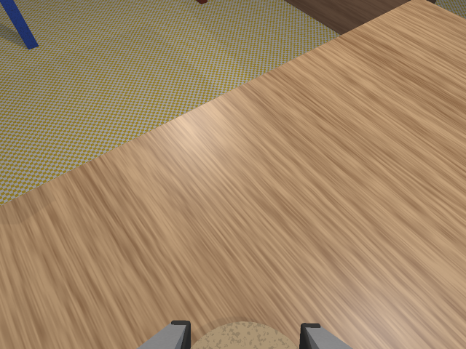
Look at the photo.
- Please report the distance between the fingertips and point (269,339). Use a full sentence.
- The straight-line distance between the gripper tips and point (269,339) is 0.116 meters.
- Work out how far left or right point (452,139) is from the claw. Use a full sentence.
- The side-to-side move that centers the gripper on point (452,139) is 0.225 meters right.
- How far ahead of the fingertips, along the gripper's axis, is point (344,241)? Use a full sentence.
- Projected onto the approach axis, the distance from the fingertips to point (344,241) comes to 0.146 meters.
